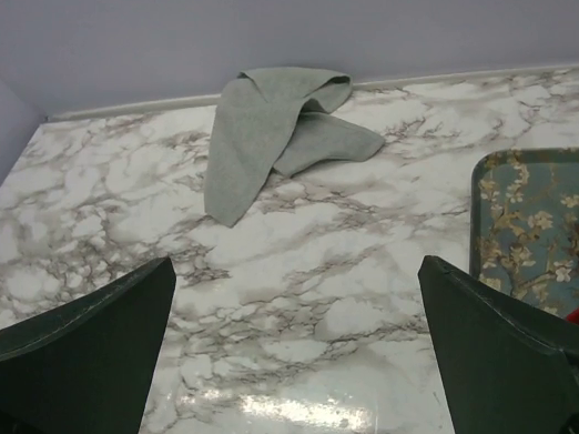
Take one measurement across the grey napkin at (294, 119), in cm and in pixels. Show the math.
True size ≈ 25.0 cm
Edges: (208, 163), (349, 93)
Size in the image = √((349 - 208)² + (163 - 93)²) = 157 px
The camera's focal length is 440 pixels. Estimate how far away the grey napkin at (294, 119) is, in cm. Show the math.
Distance from the camera = focal length × true size / size in the image = 440 × 25.0 / 157 = 70.1 cm
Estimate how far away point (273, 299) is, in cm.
53.6
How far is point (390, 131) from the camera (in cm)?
62.9
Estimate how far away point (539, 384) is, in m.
0.072
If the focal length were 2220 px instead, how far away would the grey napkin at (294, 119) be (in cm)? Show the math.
Distance from the camera = focal length × true size / size in the image = 2220 × 25.0 / 157 = 353.5 cm
